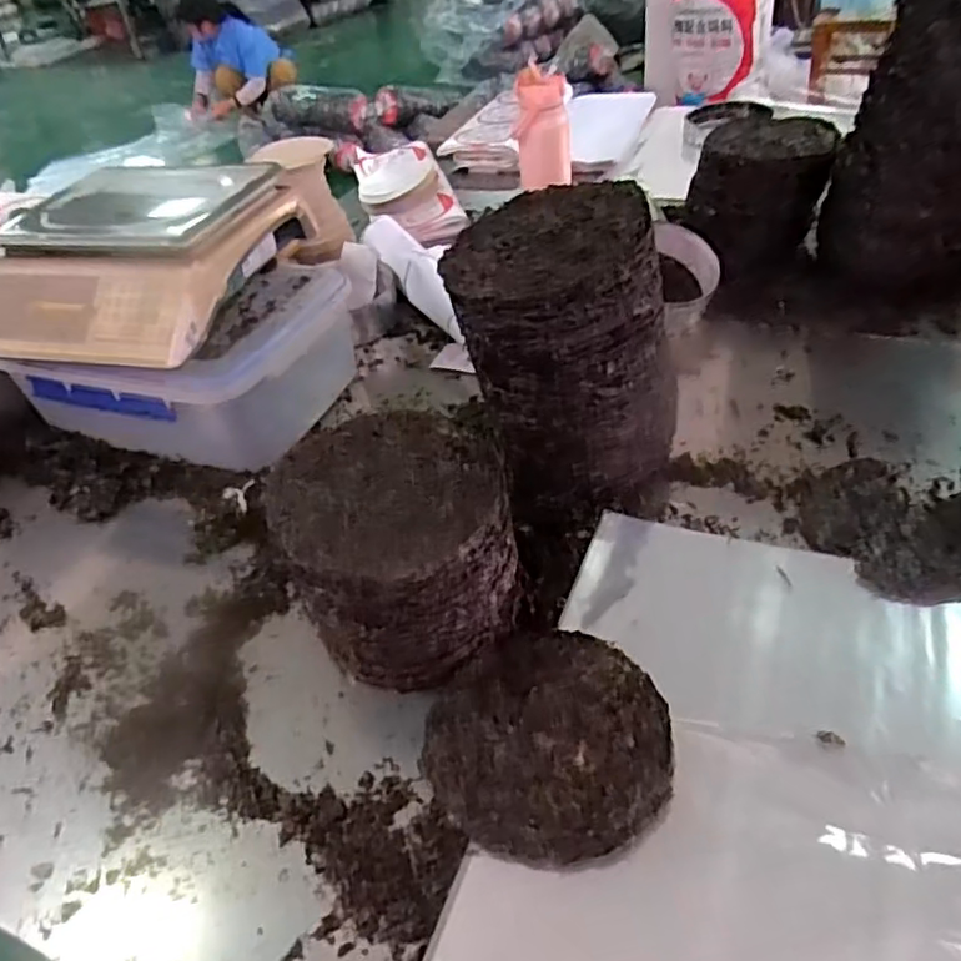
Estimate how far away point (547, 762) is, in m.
0.602
